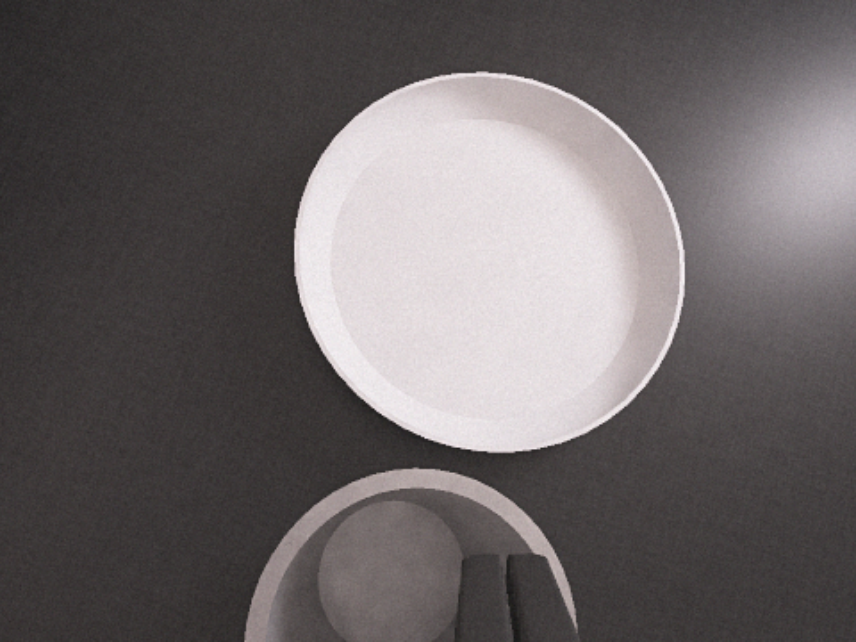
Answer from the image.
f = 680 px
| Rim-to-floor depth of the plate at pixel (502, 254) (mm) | 16 millimetres |
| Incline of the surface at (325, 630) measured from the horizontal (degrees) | 82° |
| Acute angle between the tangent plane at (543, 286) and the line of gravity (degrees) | 90° |
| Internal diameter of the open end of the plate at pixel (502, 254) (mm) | 164 millimetres |
